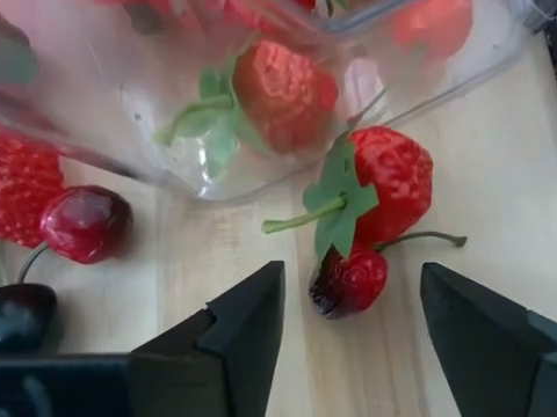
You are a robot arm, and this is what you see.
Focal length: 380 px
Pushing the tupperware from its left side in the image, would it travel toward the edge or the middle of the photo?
the middle
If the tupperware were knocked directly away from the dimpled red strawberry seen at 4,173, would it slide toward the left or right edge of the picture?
right
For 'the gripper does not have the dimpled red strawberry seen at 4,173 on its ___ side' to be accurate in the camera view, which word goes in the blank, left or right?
right
